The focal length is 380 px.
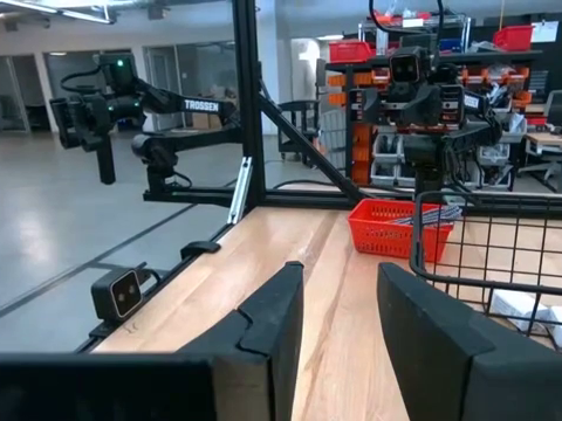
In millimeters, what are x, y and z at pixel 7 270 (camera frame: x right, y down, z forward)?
(-1728, 383, 2479)

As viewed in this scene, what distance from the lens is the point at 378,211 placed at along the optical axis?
0.644m

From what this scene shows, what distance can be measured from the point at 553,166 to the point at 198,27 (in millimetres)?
4254

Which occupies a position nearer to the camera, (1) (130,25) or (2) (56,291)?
(2) (56,291)

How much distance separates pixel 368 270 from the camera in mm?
525

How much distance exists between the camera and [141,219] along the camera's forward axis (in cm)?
328.9

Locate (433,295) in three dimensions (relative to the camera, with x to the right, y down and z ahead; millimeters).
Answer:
(33, 18, 79)

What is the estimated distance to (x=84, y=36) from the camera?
16.026ft

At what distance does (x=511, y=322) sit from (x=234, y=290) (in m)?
0.323

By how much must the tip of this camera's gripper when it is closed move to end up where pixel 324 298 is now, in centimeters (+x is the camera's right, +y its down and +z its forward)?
(3.8, 8.9, 35.4)

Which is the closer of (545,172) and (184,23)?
(545,172)

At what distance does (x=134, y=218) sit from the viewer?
3330 mm

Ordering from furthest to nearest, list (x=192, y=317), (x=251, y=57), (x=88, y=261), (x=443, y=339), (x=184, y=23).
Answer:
(x=184, y=23), (x=88, y=261), (x=251, y=57), (x=192, y=317), (x=443, y=339)

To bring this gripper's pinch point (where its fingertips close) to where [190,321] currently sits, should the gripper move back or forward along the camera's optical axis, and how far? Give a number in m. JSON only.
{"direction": "forward", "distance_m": 0.324}

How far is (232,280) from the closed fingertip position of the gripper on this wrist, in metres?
0.426

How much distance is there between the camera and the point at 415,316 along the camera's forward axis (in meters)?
0.076

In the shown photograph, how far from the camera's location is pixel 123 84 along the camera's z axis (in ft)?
2.375

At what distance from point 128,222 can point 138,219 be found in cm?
10.3

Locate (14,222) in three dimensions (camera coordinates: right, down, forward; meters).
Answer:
(-2.256, 0.106, 3.324)

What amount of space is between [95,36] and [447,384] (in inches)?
228.65

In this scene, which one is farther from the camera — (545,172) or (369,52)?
(545,172)

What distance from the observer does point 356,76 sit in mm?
2471

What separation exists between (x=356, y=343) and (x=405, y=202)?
0.313 metres

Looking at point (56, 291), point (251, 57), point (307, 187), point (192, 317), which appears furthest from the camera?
point (56, 291)

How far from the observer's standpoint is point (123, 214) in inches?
134.17

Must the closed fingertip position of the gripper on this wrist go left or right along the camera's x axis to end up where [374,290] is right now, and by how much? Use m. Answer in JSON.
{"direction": "right", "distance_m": 0.101}

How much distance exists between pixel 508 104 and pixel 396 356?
2.250 meters
